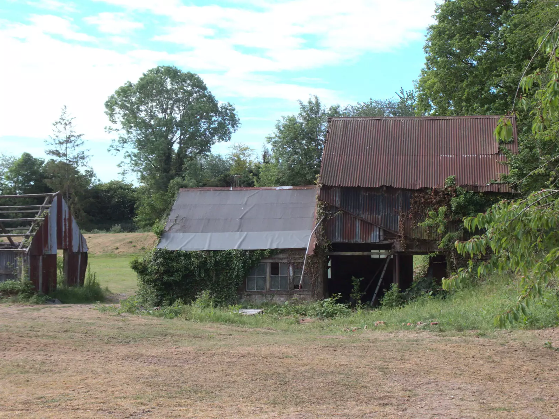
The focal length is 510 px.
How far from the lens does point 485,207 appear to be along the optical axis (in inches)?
693

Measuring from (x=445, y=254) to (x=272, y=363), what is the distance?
11.6 meters

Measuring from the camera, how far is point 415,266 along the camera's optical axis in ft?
85.9

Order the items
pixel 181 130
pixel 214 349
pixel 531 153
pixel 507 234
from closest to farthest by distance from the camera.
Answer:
pixel 507 234
pixel 214 349
pixel 531 153
pixel 181 130

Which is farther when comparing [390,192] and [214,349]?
[390,192]

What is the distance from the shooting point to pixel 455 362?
813 centimetres

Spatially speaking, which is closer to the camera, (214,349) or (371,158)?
(214,349)

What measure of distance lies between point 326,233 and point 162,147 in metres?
30.4

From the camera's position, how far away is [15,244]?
18.3 metres

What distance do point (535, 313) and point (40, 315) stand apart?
38.8ft

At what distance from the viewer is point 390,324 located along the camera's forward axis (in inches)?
480

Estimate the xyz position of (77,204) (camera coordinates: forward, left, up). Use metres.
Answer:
(47.88, 19.13, 0.52)

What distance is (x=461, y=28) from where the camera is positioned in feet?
84.0

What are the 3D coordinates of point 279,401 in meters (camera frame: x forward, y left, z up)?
(6.24, 0.00, -2.37)

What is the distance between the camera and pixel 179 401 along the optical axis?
6125 millimetres

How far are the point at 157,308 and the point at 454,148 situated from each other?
12129mm

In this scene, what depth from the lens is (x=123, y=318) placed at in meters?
12.9

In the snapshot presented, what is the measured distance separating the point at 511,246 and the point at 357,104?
151ft

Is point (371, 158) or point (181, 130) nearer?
point (371, 158)

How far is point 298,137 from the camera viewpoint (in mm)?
39125

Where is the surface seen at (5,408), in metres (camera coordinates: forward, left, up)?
(5.67, 3.07, -2.24)

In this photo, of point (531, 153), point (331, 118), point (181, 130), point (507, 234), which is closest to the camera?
point (507, 234)

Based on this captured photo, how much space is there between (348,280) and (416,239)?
494cm
